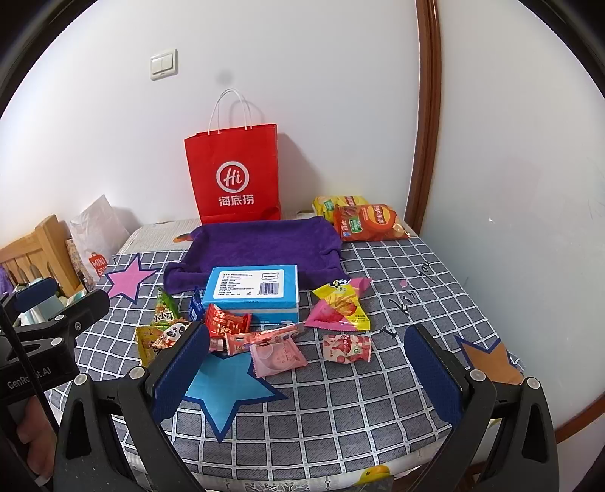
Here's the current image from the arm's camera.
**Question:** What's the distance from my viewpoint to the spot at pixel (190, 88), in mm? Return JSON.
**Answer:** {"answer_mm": 458}

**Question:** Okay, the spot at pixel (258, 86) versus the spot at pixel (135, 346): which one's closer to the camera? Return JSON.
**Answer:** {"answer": "spot at pixel (135, 346)"}

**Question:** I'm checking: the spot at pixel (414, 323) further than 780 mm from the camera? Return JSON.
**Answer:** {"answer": false}

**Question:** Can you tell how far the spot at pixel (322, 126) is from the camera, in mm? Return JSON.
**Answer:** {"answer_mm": 597}

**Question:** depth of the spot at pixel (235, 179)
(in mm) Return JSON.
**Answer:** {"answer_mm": 537}

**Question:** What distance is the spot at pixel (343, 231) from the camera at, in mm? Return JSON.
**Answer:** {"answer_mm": 553}

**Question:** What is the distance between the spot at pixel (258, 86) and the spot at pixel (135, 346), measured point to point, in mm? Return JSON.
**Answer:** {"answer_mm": 671}

